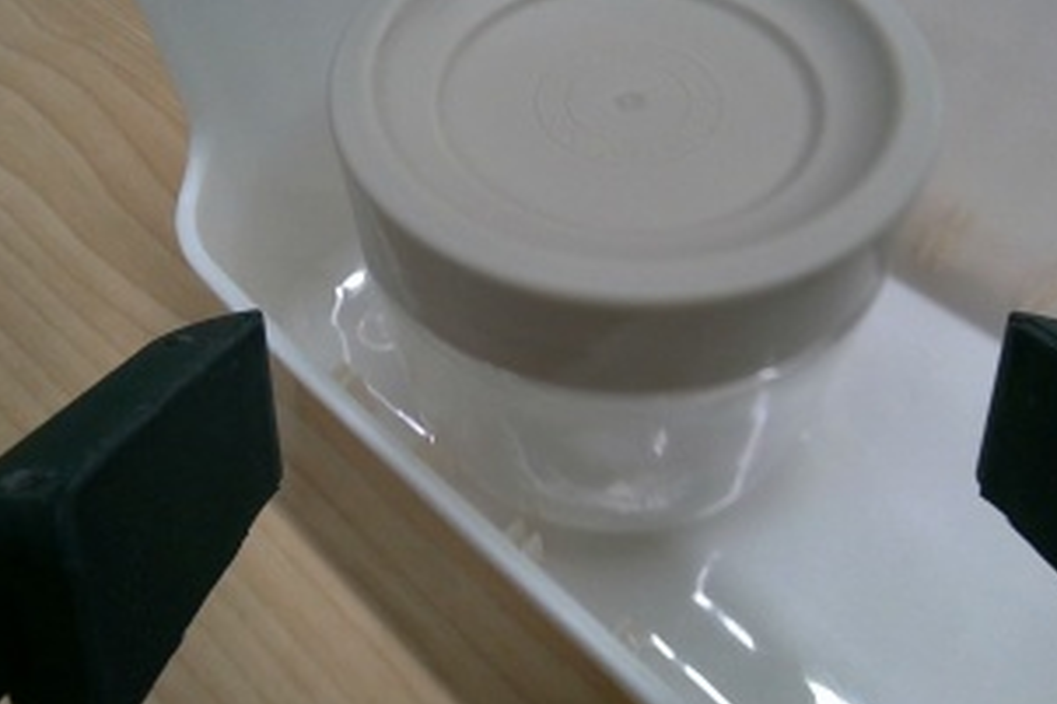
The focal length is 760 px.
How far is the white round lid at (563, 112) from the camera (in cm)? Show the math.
True span ≈ 7.4 cm
Opposite edges: (334, 112), (936, 112)
Apparent span = 936 − 334 = 602 px
Distance from the camera = focal length × true span / apparent span = 760 × 7.4 / 602 = 9.3 cm
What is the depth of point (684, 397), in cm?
9.0
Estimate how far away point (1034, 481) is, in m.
0.083
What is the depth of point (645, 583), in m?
0.146
